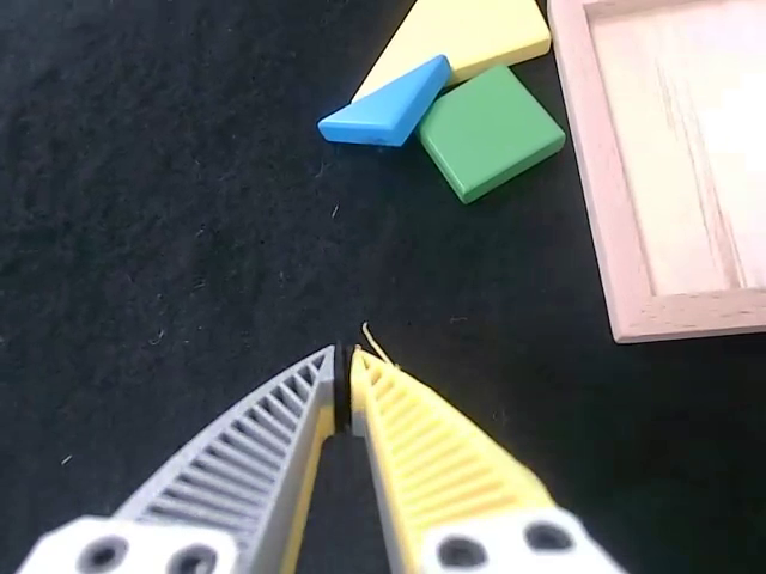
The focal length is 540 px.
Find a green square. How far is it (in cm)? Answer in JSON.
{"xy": [485, 132], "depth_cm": 17.2}
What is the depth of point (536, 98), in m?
0.18
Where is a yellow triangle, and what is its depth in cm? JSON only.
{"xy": [480, 35], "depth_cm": 18.4}
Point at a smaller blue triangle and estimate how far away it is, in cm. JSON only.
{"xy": [381, 118], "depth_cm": 17.2}
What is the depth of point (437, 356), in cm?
15.9
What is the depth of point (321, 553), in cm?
14.9
